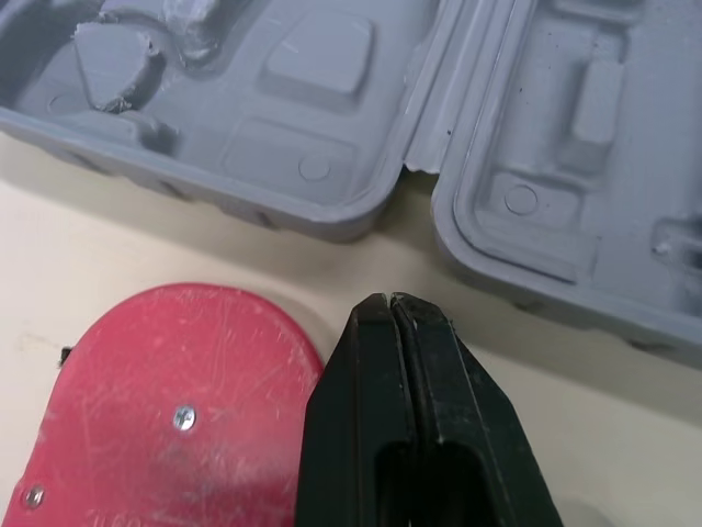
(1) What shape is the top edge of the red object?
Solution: Rounded, like an arc
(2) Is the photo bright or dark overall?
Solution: Fairly bright
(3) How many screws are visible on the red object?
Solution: Two
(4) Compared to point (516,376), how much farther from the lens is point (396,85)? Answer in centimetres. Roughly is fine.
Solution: 2 centimetres
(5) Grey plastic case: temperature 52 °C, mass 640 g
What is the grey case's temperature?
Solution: 52 °C
